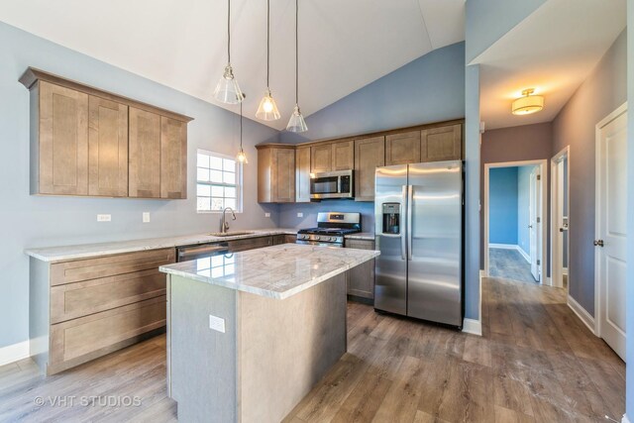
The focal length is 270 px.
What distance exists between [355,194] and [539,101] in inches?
103

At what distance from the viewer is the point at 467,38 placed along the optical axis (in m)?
2.88

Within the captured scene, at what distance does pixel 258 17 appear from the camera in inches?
119

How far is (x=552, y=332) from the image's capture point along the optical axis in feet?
9.55

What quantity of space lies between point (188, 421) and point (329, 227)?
3.34 meters

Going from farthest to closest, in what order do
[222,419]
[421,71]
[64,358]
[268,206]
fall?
1. [268,206]
2. [421,71]
3. [64,358]
4. [222,419]

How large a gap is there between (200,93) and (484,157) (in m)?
4.95

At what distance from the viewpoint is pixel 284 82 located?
162 inches

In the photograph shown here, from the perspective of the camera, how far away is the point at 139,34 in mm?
2697

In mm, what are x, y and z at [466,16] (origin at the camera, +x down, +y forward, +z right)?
(-2084, 2881, 1592)

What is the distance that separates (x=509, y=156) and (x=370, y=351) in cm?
438

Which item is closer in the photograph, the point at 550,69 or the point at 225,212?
the point at 550,69

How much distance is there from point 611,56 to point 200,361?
13.8 ft

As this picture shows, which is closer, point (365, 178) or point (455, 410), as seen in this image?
point (455, 410)

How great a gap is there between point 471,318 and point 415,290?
2.01 ft

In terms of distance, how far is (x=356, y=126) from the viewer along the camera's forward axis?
459 cm

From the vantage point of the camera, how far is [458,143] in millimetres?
3375

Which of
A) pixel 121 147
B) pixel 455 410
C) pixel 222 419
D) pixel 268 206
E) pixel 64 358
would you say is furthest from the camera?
pixel 268 206

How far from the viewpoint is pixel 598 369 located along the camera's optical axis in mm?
2225

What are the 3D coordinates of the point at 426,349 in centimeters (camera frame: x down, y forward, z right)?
(131, 256, 104)

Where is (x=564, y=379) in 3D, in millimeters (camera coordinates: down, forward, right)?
(1303, 2088, 1913)

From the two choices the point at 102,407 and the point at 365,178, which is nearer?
the point at 102,407

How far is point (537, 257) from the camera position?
493 centimetres
